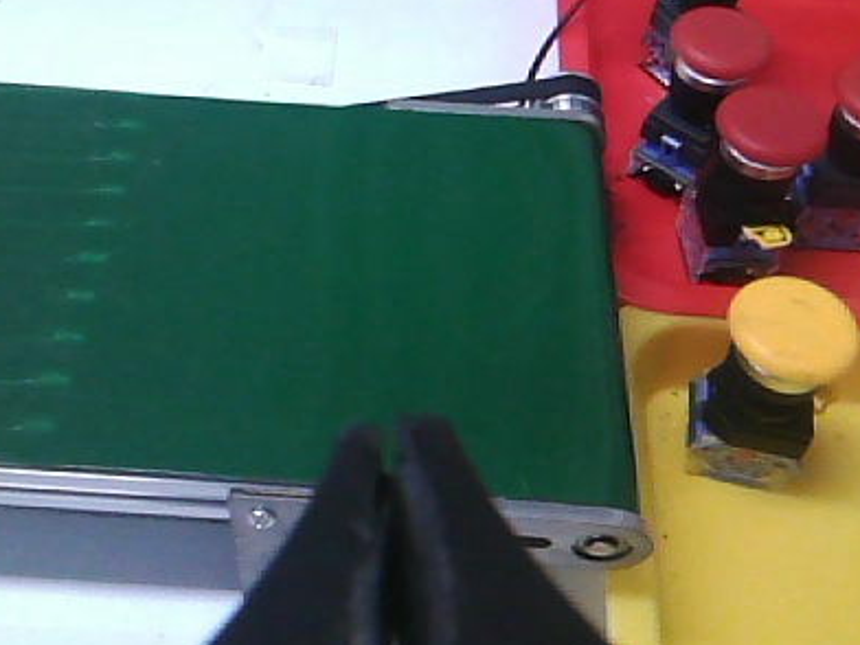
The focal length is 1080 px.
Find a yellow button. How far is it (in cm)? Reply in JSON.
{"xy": [795, 334], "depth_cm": 32.1}
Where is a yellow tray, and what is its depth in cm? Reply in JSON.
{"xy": [779, 610], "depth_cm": 34.5}
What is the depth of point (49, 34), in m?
0.515
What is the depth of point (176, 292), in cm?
33.1
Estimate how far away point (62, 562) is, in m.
0.338
